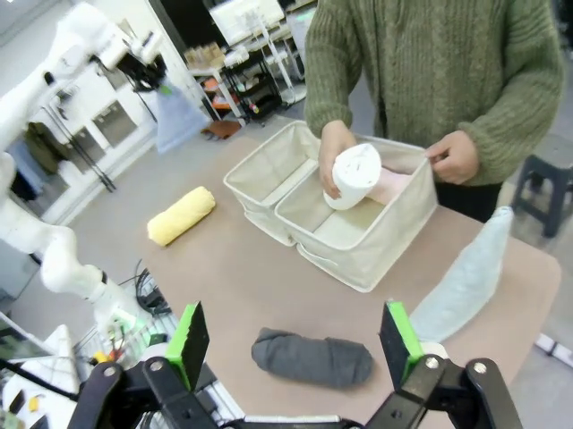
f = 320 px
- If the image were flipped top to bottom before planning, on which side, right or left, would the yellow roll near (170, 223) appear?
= left
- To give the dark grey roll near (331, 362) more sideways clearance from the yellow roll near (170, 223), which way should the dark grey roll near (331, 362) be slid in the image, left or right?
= right
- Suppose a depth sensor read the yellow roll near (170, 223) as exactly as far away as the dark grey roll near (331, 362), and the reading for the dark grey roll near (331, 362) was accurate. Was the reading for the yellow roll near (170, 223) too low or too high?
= too low
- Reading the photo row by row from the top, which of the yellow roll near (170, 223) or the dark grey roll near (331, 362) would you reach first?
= the yellow roll
